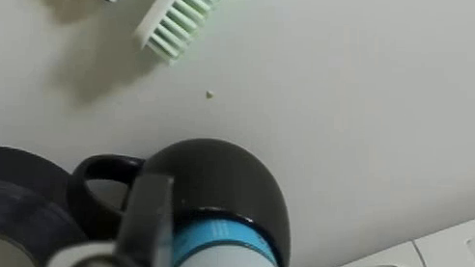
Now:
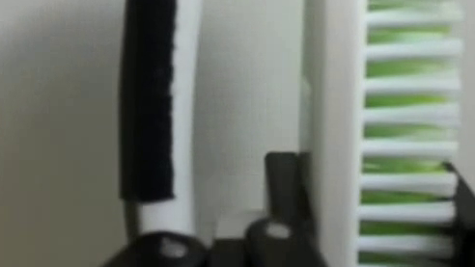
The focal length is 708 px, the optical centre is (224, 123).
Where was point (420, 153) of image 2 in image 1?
moved
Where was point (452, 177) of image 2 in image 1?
moved
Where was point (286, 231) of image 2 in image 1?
on the gripper
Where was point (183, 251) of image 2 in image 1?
on the gripper
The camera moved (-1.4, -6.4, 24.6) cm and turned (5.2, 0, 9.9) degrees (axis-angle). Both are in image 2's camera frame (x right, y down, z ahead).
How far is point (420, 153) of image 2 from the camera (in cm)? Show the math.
In image 1: it moved, so can't triangulate
Estimated depth ≈ 13.3 cm
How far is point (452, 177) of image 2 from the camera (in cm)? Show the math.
In image 1: it moved, so can't triangulate
Estimated depth ≈ 13.6 cm
